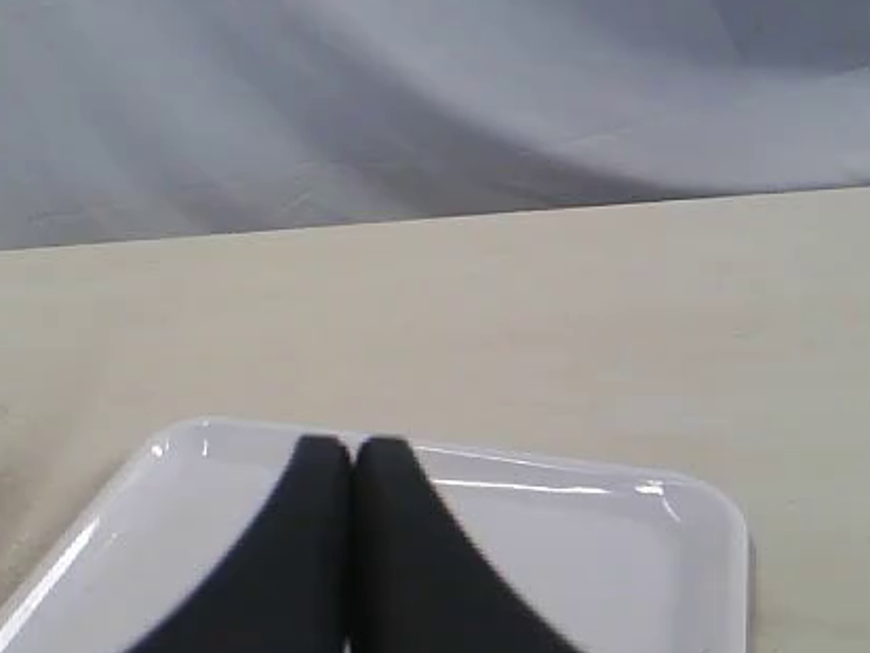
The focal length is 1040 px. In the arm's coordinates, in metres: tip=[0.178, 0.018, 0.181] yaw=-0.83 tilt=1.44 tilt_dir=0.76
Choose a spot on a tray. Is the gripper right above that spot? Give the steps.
Tray: at (645, 571)
Going straight down, the gripper lands: below the picture
Offset right in the picture: about 0.090 m
Offset up in the picture: about 0.194 m
Picture right, in the arm's axes = (cos(yaw), sin(yaw)) = (cos(-0.83), sin(-0.83)) = (0.675, -0.738)
Picture up, in the arm's axes = (-sin(yaw), cos(yaw)) = (0.738, 0.675)
Move = offset right * picture right + offset up * picture up = 0.090 * (0.675, -0.738) + 0.194 * (0.738, 0.675) = (0.204, 0.065) m
New position = tip + move = (0.178, 0.018) + (0.204, 0.065) = (0.382, 0.083) m
Distance to move = sqrt(0.204^2 + 0.065^2) = 0.214 m
Lined up (within 0.02 m)? 0.214 >= 0.02, so no
